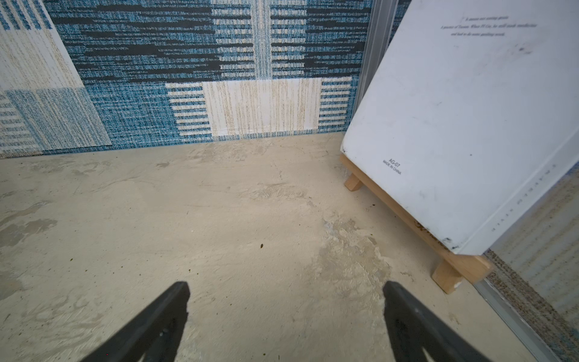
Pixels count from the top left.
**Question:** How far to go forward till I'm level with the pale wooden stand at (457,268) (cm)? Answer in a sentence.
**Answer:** Projected onto the approach axis, the distance from the fingertips to the pale wooden stand at (457,268) comes to 6.4 centimeters.

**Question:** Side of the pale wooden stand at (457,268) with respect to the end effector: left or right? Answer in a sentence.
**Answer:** Measured against the claw, the pale wooden stand at (457,268) lies right.

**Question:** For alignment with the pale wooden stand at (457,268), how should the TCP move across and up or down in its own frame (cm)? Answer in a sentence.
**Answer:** The in-plane displacement from the gripper axis to the pale wooden stand at (457,268) amounts to 14.8 centimeters right and 5.6 centimeters down.

